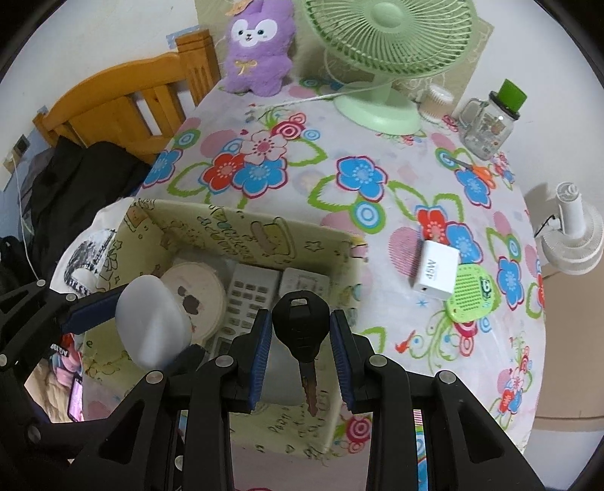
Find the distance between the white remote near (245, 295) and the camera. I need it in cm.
21 centimetres
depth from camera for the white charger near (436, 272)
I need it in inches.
9 inches
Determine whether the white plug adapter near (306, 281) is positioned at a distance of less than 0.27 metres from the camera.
Yep
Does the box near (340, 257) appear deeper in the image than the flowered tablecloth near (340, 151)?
Nope
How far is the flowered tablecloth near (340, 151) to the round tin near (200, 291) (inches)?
11 inches
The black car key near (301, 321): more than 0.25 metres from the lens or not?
Nope
